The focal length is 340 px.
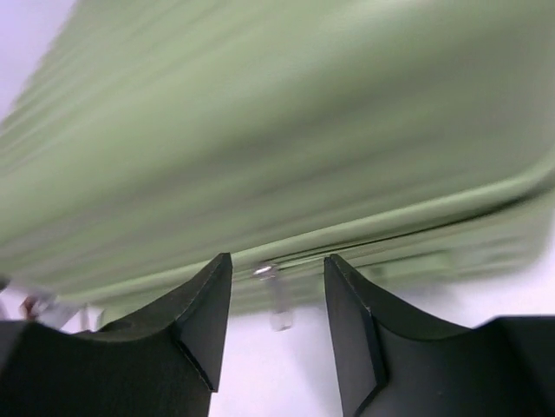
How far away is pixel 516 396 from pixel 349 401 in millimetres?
72

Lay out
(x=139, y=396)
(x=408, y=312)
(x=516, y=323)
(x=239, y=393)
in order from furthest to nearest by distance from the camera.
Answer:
(x=239, y=393) > (x=408, y=312) > (x=139, y=396) > (x=516, y=323)

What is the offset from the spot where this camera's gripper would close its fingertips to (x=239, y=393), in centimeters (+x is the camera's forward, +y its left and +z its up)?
(15.2, 3.2, -14.2)

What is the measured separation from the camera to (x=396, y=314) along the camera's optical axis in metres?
0.081

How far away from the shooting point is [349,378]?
0.311ft

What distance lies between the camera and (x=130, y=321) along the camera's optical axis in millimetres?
78

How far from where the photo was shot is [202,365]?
0.091 meters

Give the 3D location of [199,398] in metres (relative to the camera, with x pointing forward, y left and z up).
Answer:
(0.089, 0.021, -0.050)

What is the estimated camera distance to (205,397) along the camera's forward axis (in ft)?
0.317

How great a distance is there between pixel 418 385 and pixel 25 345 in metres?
0.055

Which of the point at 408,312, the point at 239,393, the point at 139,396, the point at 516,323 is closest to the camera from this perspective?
the point at 516,323

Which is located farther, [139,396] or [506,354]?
[139,396]

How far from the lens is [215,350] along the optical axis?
0.109 metres

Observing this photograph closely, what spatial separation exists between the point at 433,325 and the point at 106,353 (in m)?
0.062

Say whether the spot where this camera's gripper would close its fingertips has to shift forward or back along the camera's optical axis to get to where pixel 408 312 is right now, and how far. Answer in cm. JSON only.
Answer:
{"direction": "back", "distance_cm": 6.6}

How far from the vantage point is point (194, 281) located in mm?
110

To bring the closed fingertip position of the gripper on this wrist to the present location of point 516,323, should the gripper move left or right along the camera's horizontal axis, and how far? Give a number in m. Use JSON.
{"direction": "right", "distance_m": 0.027}

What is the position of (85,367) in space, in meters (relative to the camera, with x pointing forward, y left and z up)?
(0.044, 0.025, -0.020)

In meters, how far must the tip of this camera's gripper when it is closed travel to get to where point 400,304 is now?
0.069

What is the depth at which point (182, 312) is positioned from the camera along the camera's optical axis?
8.4 cm

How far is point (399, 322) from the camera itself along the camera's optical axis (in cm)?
7.4

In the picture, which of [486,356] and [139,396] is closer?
[486,356]

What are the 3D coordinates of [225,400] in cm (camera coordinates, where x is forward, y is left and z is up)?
(30.5, 4.9, -17.1)

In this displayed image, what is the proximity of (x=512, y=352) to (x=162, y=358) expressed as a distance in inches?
2.15

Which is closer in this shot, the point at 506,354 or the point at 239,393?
the point at 506,354
